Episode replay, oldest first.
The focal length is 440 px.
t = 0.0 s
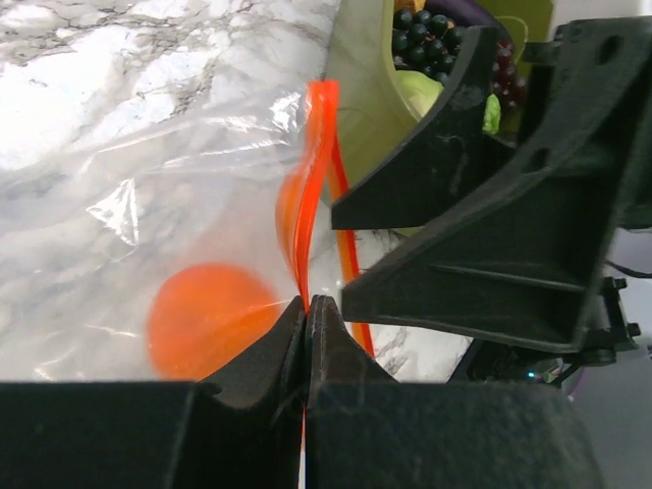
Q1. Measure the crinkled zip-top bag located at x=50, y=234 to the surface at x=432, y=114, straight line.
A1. ~284 mm

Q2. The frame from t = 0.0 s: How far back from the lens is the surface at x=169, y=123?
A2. ~411 mm

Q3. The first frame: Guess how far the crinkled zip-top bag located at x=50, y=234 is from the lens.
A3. ~326 mm

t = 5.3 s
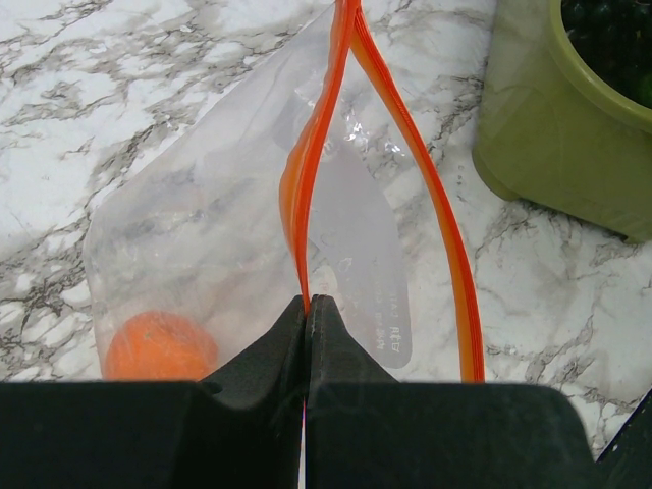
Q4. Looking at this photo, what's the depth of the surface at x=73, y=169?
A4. ~378 mm

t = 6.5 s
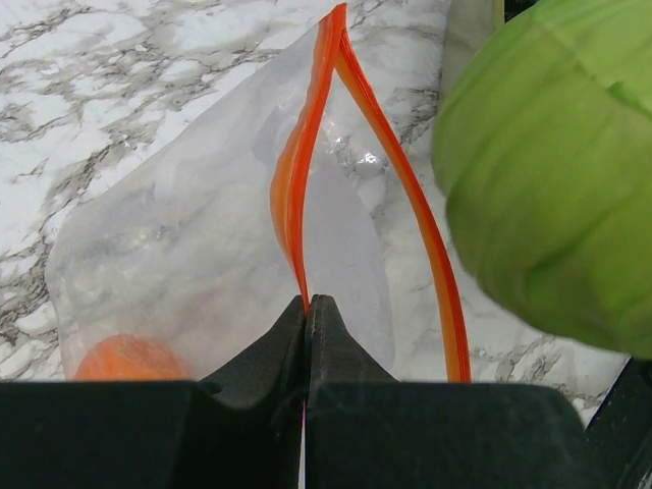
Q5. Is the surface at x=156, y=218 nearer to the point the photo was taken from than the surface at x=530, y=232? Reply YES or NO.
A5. NO

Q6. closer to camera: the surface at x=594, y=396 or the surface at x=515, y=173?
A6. the surface at x=515, y=173

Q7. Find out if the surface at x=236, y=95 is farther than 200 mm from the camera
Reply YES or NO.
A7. YES

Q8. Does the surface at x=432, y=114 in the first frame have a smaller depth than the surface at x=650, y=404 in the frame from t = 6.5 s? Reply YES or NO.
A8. YES

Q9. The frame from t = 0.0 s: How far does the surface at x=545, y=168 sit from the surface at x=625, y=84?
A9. ~27 mm

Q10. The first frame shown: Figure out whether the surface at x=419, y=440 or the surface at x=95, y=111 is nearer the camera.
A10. the surface at x=419, y=440

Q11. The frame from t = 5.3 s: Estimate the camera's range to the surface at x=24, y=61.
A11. ~408 mm

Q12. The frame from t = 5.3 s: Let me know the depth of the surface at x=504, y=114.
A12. ~382 mm

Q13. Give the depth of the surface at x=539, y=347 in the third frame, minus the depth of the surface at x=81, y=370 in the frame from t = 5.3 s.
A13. 85 mm

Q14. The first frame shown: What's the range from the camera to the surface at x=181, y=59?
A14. ~443 mm

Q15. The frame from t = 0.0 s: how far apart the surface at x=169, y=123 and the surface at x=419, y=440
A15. ~428 mm

